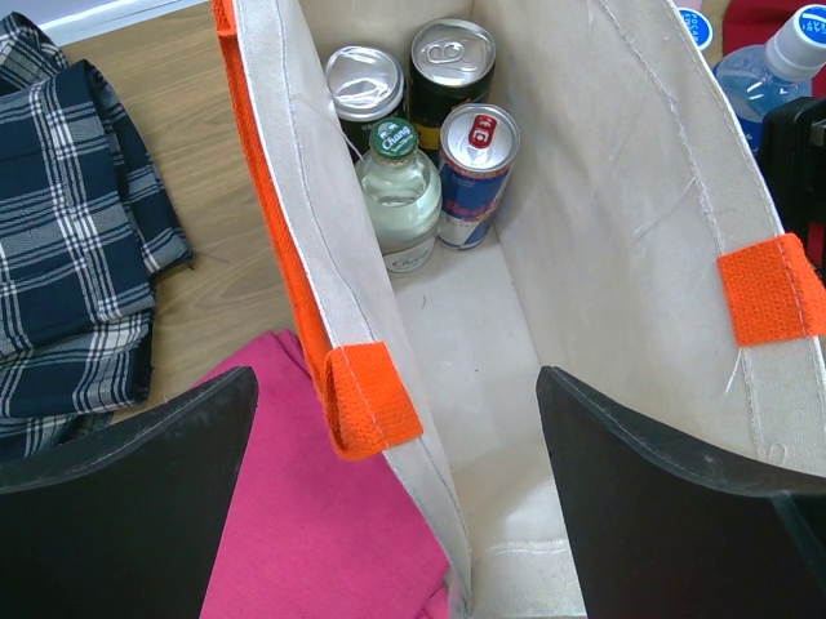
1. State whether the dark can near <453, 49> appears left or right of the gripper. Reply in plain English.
Relative to the gripper, the dark can near <453, 49> is on the right.
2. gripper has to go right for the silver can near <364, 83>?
No.
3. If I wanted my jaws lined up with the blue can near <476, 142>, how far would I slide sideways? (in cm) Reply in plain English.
The lateral move that lines the hand up with the blue can near <476, 142> is 4.5 centimetres right.
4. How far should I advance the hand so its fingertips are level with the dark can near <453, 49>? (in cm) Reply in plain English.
Only counting the approach direction, the dark can near <453, 49> is forward of the fingertip plane by 26.1 centimetres.
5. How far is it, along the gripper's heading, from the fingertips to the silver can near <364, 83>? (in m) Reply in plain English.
Along the gripper's pointing direction, the silver can near <364, 83> lies ahead of the fingertips by 0.232 metres.
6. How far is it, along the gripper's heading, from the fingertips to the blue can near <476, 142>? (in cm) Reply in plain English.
The forward offset of the blue can near <476, 142> from the gripper's fingertips along the gripper's axis is 21.2 centimetres.
